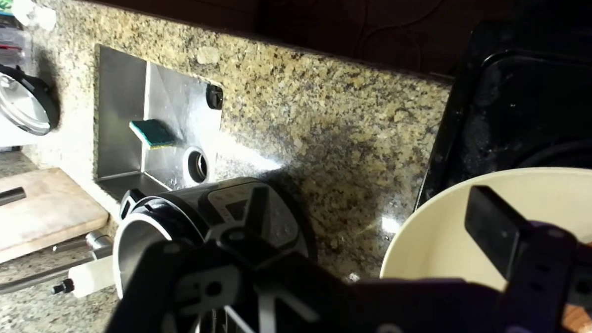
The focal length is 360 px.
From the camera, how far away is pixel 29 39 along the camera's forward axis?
4.014 feet

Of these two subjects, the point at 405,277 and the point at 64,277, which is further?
the point at 64,277

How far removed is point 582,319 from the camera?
29.4 cm

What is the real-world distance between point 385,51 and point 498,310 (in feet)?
4.55

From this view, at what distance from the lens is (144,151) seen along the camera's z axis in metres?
1.15

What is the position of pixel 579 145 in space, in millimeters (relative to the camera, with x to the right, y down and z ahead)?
(231, -17, 292)

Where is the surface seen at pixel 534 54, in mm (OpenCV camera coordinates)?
(200, -94, 302)

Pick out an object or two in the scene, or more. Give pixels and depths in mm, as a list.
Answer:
- green sponge [153,132]: 1040 mm
- sink [171,100]: 1028 mm
- steel cooker [221,205]: 447 mm

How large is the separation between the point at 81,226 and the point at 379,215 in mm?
830

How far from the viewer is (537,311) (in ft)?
0.24

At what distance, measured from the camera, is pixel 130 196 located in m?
0.51

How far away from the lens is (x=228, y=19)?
1.52 metres

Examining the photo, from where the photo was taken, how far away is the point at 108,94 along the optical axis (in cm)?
101.1

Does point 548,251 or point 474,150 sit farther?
point 474,150

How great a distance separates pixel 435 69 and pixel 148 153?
0.98m

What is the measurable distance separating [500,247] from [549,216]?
20.7cm

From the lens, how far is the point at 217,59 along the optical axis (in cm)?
64.7

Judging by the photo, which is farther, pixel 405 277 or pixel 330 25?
pixel 330 25
